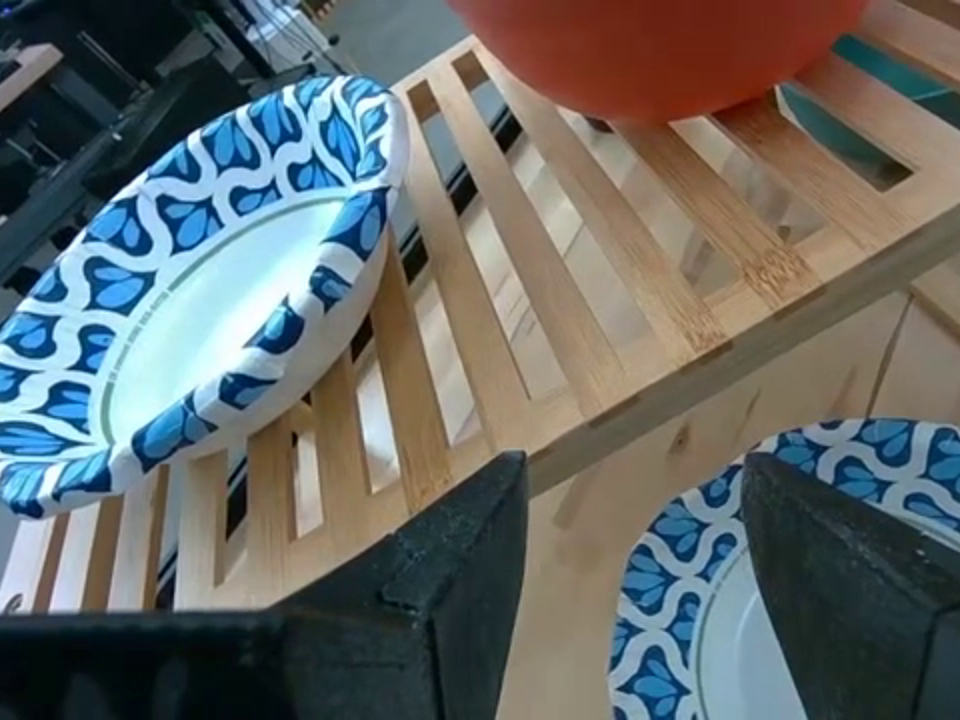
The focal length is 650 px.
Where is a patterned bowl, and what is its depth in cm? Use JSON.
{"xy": [187, 319], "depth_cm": 27.2}
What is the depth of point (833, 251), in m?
0.167
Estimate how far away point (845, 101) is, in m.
0.194
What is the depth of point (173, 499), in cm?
22.0
